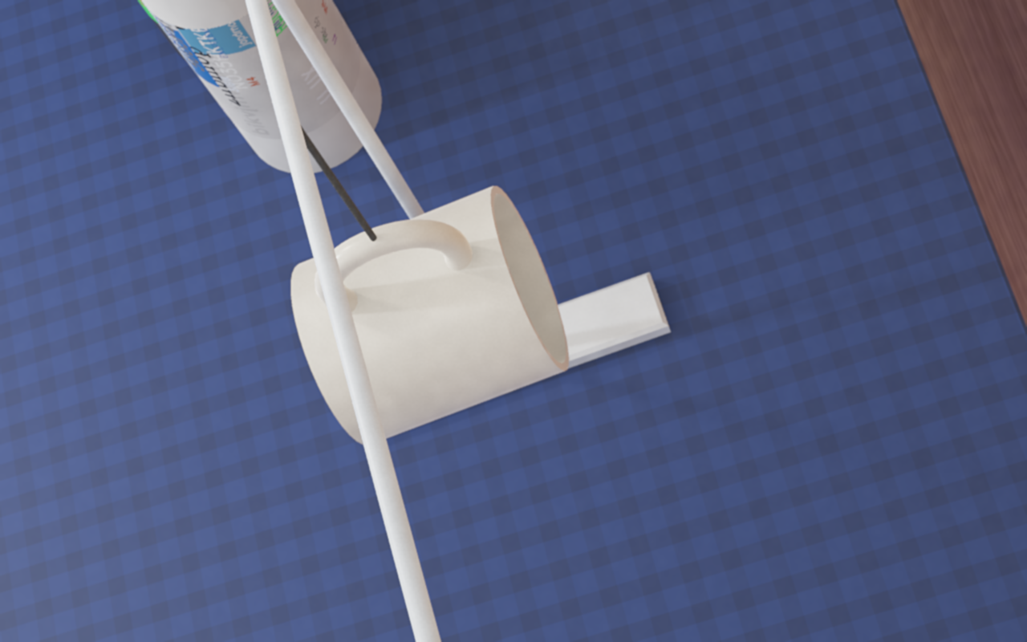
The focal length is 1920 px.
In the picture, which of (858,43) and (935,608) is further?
(858,43)

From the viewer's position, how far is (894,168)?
3.070ft

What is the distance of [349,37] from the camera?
964mm

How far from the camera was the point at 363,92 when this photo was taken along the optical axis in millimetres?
984

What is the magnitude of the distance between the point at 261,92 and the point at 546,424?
0.692 feet

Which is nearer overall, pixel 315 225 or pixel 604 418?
pixel 315 225

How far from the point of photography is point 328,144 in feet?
3.230

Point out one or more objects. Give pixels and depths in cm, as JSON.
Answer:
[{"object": "mug", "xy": [436, 314], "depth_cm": 67.5}]

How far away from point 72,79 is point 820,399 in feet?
1.488

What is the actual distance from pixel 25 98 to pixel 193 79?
99 mm

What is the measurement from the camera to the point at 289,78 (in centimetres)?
92.3

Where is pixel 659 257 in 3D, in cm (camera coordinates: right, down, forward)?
(7.2, -3.1, 94.5)

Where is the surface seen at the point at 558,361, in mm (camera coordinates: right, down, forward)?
(17, 15, 713)

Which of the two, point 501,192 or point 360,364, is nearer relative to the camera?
point 360,364

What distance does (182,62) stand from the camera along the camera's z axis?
3.445ft

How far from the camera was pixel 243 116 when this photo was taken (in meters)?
0.955

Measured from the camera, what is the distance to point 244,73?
90.9cm

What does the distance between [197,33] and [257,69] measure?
0.041 meters
